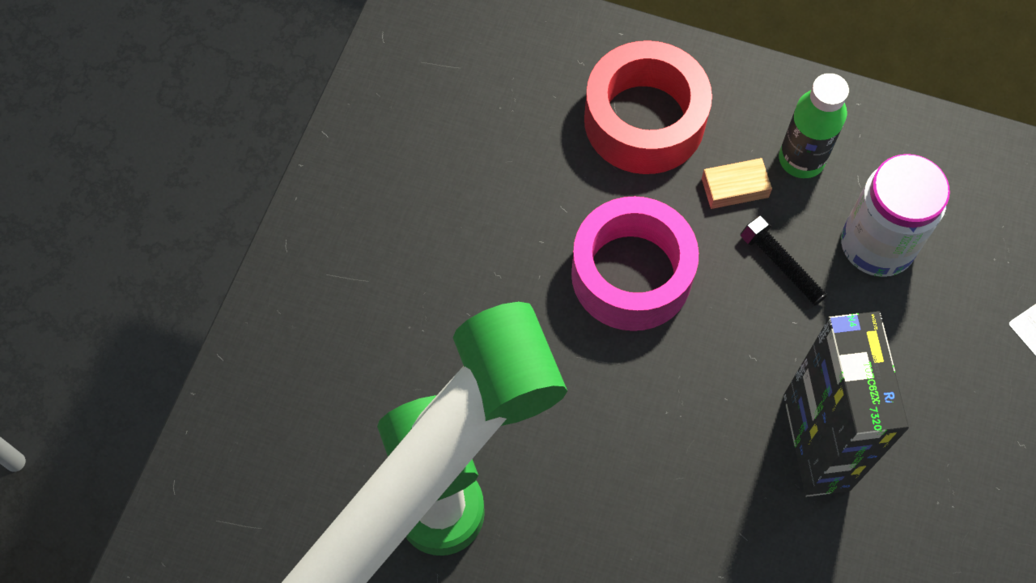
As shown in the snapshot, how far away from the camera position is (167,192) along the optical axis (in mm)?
2037

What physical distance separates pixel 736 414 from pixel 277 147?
1.146 m

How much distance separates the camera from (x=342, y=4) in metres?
2.173

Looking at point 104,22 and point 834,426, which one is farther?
point 104,22

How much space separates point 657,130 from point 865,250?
0.211 m

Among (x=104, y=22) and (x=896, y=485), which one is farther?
(x=104, y=22)

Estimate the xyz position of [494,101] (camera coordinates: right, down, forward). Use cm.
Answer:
(-2.2, -18.0, 124.9)

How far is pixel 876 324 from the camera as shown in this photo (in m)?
0.965

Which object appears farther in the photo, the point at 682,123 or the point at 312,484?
the point at 682,123

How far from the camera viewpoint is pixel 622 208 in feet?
3.776

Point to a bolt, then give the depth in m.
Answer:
(782,258), 1.165 m

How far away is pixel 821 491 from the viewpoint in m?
1.087

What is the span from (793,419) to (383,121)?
1.536 feet

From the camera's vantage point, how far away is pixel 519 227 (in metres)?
1.197

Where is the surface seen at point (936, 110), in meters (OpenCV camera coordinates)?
(0.397, -0.171, 1.245)

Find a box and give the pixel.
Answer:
[844,404]

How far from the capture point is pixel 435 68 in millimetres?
1263

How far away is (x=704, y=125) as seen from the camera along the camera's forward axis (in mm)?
1197

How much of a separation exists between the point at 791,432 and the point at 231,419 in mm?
480
